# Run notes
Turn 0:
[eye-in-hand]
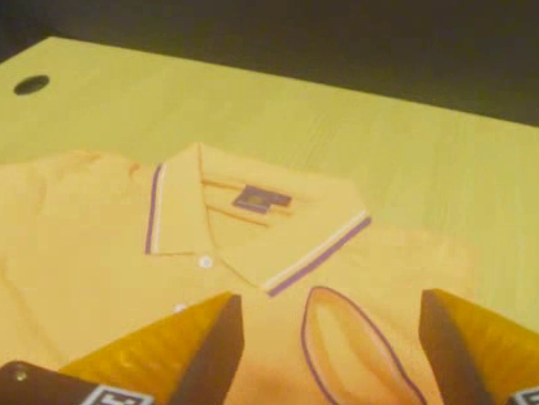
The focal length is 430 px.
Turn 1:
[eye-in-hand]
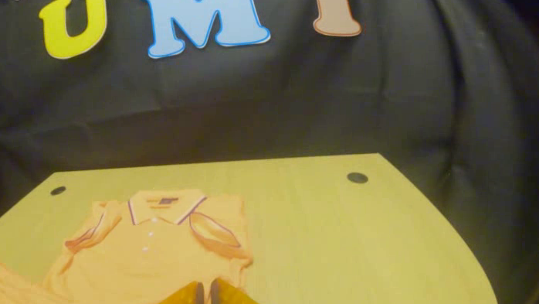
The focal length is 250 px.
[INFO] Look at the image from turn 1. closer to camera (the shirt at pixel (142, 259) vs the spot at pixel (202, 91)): shirt at pixel (142, 259)
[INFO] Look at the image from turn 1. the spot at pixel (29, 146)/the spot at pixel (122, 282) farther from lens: spot at pixel (29, 146)
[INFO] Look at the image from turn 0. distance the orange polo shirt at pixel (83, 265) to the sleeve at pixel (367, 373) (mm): 207
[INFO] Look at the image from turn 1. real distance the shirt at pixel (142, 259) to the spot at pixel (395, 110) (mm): 784
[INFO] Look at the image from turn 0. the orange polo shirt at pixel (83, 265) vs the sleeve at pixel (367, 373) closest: sleeve
